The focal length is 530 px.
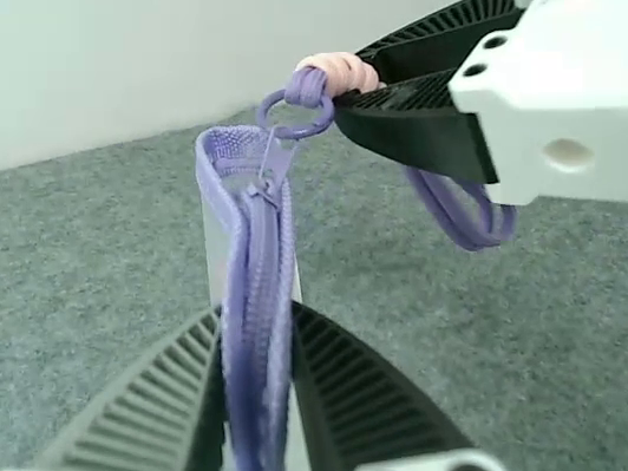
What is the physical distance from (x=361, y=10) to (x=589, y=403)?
0.459 m

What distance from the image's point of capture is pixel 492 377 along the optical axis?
1.204 feet

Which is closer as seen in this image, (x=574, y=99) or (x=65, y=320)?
(x=574, y=99)

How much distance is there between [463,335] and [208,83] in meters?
0.350

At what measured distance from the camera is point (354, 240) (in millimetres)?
450

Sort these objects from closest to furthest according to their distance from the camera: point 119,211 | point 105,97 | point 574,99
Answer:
1. point 574,99
2. point 119,211
3. point 105,97

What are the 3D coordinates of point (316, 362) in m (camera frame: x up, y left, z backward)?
(-0.024, -0.001, -0.101)

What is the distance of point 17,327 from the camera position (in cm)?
34.9

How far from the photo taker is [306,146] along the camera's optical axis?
0.550 m

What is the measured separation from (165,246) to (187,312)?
7.1 cm

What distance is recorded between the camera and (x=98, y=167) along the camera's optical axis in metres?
0.487

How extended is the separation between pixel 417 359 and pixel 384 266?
88mm

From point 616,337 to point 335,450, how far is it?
15.55 inches

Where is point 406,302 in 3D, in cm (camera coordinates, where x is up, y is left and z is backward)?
(-5.1, -7.0, -40.6)

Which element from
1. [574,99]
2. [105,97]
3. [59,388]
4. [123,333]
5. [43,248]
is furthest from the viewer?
[105,97]

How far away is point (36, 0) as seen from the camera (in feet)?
1.333

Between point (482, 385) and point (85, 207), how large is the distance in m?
0.338

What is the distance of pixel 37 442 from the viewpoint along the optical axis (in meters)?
0.296

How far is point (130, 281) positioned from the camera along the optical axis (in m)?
0.390

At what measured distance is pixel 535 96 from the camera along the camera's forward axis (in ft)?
0.381

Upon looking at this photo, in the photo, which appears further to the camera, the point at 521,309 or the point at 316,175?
the point at 316,175

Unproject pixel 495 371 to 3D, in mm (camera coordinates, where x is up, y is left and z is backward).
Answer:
(-92, -123, -371)
